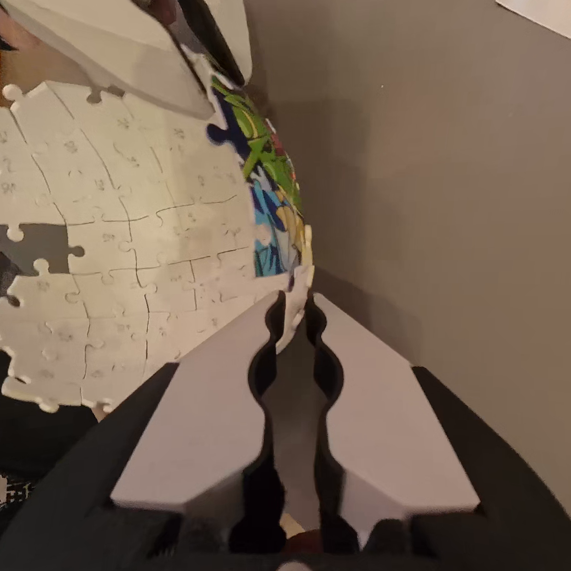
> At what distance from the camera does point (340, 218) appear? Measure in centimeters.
Approximately 16.3 cm
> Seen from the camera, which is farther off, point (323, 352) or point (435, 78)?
Point (435, 78)
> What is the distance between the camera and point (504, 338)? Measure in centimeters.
Approximately 12.3 cm
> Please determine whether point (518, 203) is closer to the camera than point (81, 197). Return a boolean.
True
